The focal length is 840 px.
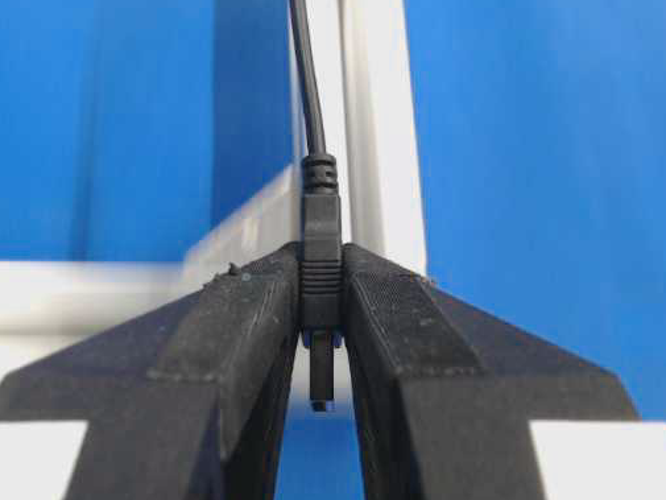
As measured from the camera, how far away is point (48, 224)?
0.205 m

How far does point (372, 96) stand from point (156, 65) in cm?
6.5

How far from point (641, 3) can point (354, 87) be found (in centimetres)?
11.8

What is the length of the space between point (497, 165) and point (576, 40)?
2.23 inches

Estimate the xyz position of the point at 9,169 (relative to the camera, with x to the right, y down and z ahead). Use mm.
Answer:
(-82, -20, 211)

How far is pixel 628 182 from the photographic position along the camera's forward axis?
0.240 metres

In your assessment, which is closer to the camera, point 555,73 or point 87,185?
point 87,185

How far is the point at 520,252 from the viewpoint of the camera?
0.224 meters

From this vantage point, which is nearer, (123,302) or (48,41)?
(123,302)

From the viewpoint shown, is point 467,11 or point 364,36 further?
point 467,11

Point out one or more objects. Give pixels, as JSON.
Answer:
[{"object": "wire", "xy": [301, 42]}]

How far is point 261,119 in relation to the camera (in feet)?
0.750

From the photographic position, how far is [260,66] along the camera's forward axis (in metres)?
0.237

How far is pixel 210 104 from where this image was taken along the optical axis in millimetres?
229

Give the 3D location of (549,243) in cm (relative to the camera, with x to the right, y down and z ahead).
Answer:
(5.8, -0.2, 22.7)

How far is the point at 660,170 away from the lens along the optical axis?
24.4cm

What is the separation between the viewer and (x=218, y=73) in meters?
0.234

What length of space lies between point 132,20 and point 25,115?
0.042 m
